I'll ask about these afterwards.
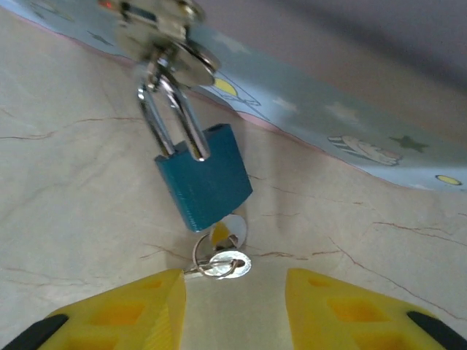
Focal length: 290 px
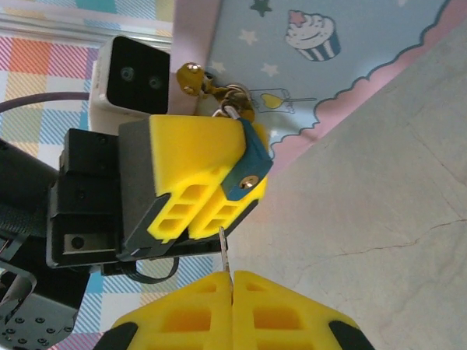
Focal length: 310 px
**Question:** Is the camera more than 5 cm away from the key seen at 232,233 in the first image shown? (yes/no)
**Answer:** Yes.

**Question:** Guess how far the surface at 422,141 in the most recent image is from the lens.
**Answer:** About 14.7 cm.

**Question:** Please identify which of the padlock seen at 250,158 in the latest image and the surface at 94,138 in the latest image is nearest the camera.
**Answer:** The padlock seen at 250,158 in the latest image.

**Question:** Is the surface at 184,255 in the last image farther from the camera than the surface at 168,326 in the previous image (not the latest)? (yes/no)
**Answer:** Yes.

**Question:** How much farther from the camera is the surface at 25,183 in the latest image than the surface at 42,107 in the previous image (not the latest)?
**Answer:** 9.1 cm.

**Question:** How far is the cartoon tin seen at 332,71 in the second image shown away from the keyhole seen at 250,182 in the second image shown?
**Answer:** About 5.0 cm.

